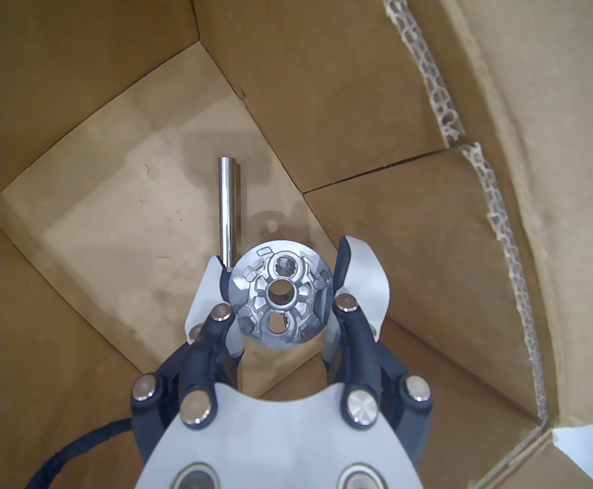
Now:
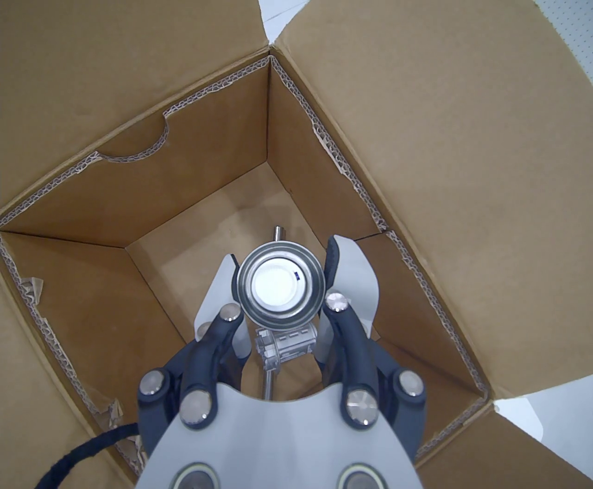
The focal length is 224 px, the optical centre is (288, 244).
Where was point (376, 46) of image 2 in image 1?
out of view
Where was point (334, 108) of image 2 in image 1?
out of view
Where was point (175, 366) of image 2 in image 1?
on the gripper
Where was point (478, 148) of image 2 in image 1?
out of view
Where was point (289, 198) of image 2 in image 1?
[243, 110]
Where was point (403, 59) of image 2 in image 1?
out of view
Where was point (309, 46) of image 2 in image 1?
out of view
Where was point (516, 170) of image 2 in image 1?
out of view
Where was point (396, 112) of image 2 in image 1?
out of view
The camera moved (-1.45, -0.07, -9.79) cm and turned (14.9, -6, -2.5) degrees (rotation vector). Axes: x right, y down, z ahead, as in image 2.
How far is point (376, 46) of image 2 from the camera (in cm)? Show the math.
Same point in image 1: out of view, so can't triangulate
Depth ≈ 12.1 cm
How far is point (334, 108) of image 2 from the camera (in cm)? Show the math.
Same point in image 1: out of view, so can't triangulate
Depth ≈ 14.3 cm
